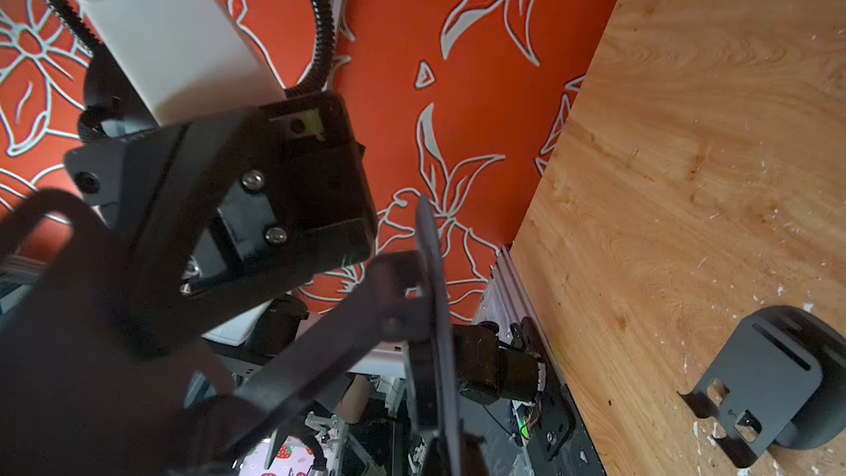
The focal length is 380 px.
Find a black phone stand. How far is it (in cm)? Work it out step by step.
Position in the image: (770, 385)
Edge pixels: (714, 440), (840, 334)
Size in the image = sqrt((840 - 714)**2 + (440 - 334)**2) = 165 px
Actual size ~ 11.2 cm
Depth = focal length * actual size / size in the image = 380 * 11.2 / 165 = 25.8 cm
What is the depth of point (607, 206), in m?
0.492
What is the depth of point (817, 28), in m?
0.289
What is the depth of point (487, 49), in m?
0.655
